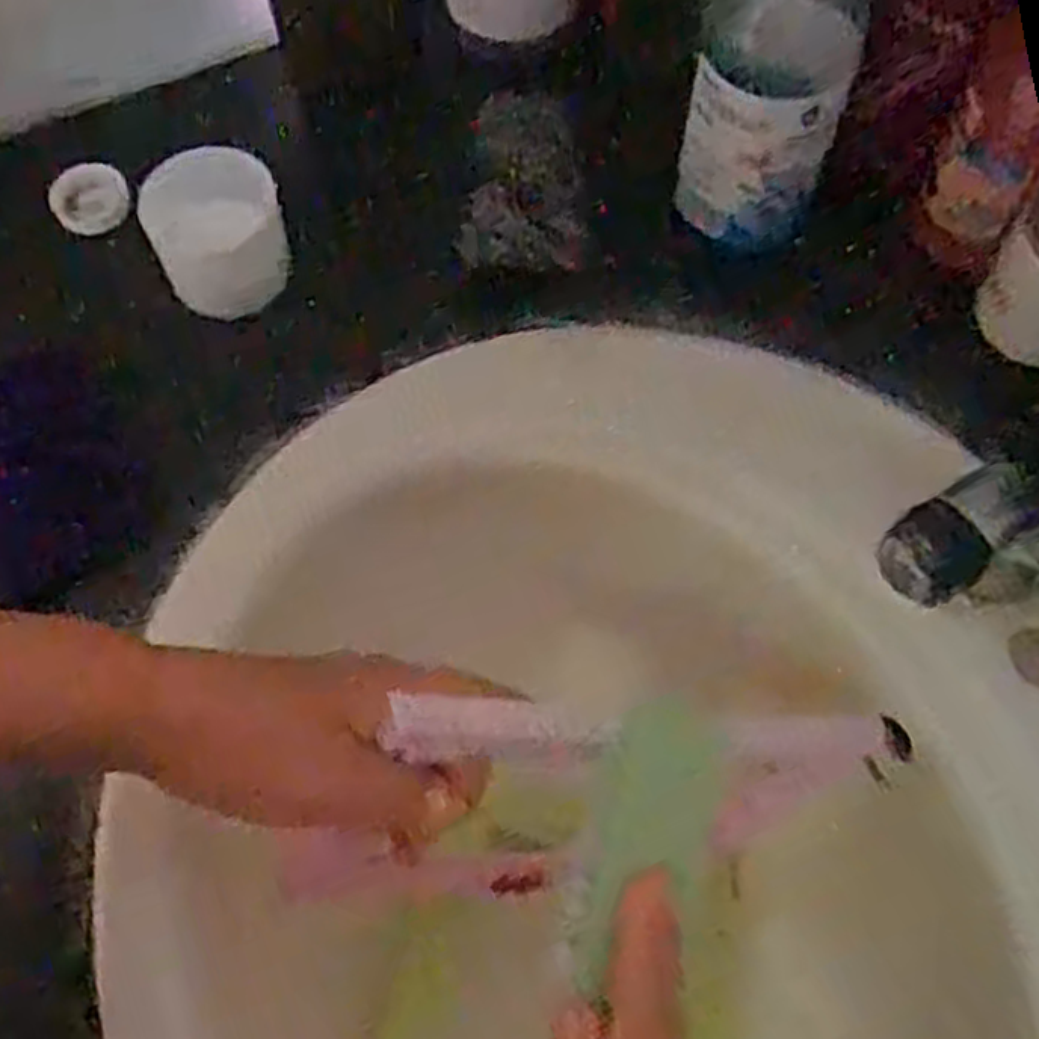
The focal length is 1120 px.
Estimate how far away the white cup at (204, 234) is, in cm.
55.2
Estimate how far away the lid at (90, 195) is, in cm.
59.7
